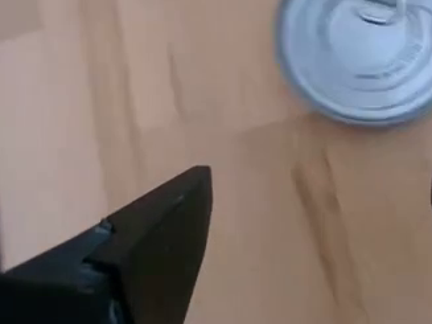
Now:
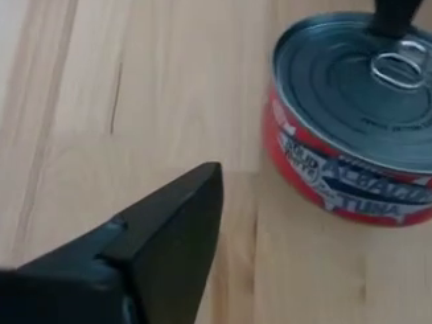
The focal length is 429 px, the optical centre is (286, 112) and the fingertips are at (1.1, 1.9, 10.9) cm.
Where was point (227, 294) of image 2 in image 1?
[321, 214]
